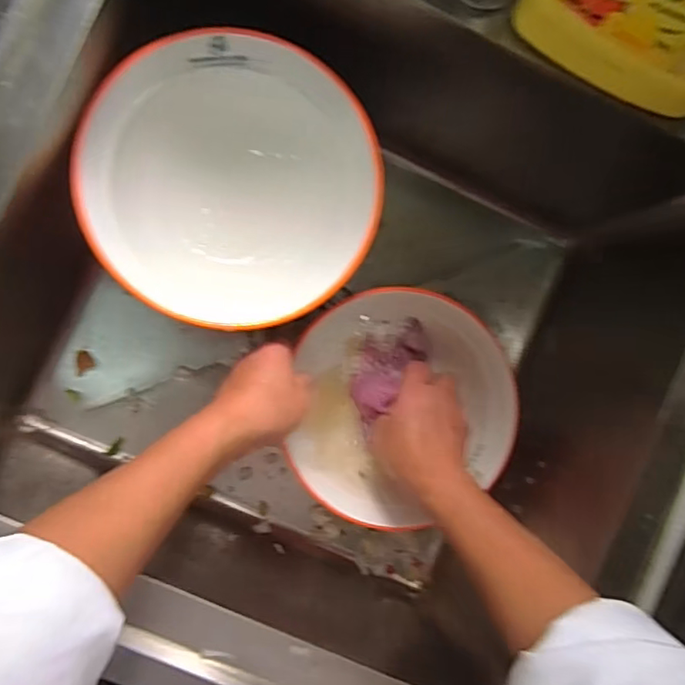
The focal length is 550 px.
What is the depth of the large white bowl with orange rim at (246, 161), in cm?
43.4
